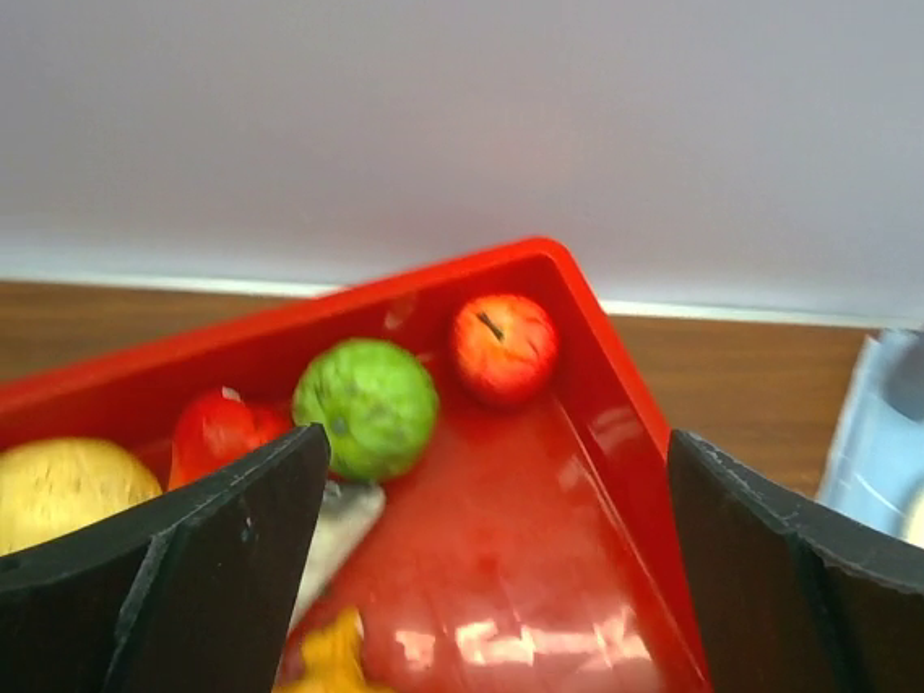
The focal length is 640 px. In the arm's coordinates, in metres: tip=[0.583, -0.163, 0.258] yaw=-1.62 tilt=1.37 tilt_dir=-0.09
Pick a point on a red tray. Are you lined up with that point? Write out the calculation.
Red tray: at (517, 586)
Going straight down, the gripper lands at: (428, 594)
Gap right in the picture ≈ 0.050 m
Gap up in the picture ≈ 0.004 m
Picture right, in the arm's axes = (cos(yaw), sin(yaw)) = (cos(-1.62), sin(-1.62)) = (-0.049, -0.999)
Picture up, in the arm's axes = (-sin(yaw), cos(yaw)) = (0.999, -0.049)
Move = gap right × picture right + gap up × picture up = 0.050 × (-0.049, -0.999) + 0.004 × (0.999, -0.049) = (0.002, -0.050) m
Target = tip + move = (0.583, -0.163) + (0.002, -0.050) = (0.585, -0.213) m
Distance to move = √(0.002² + (-0.050)²) = 0.050 m
Lined up (within 0.02 m)? 0.050 ≥ 0.02, so no
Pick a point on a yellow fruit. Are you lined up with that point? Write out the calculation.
Yellow fruit: at (62, 486)
Going straight down, the gripper lands at: (428, 594)
Gap right in the picture ≈ -0.163 m
Gap up in the picture ≈ 0.029 m
Picture right, in the arm's axes = (cos(yaw), sin(yaw)) = (cos(-1.62), sin(-1.62)) = (-0.049, -0.999)
Picture up, in the arm's axes = (-sin(yaw), cos(yaw)) = (0.999, -0.049)
Move = gap right × picture right + gap up × picture up = -0.163 × (-0.049, -0.999) + 0.029 × (0.999, -0.049) = (0.037, 0.161) m
Target = tip + move = (0.583, -0.163) + (0.037, 0.161) = (0.620, -0.002) m
Distance to move = √(0.037² + 0.161²) = 0.165 m
Lined up (within 0.02 m)? 0.165 ≥ 0.02, so no
